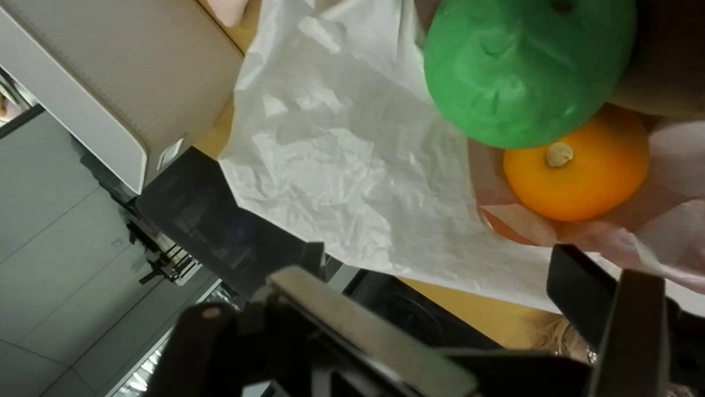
sensor-to-spot at (388, 207) distance (inches) = 8
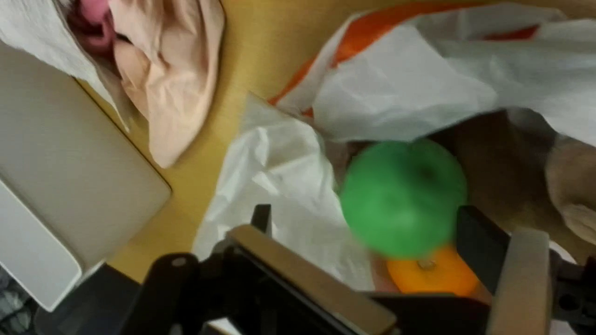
sensor-to-spot at (90, 217) distance (inches) = 17
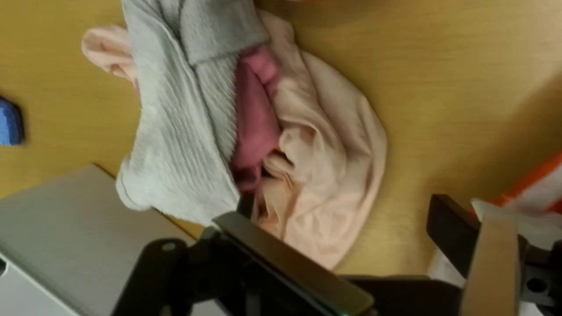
sensor-to-spot at (502, 236) distance (inches) = 5
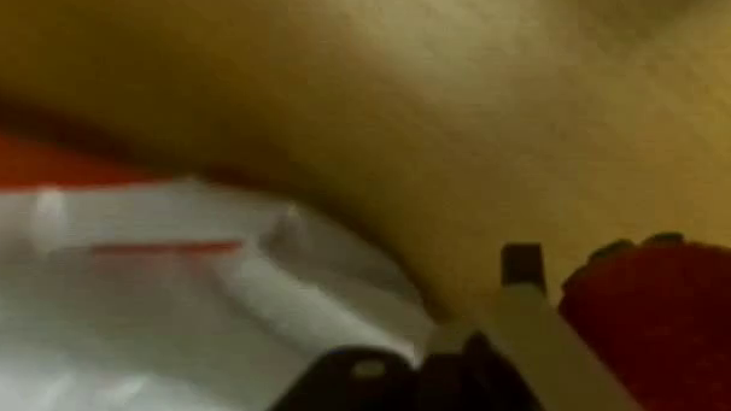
sensor-to-spot at (334, 129) distance (inches) = 10
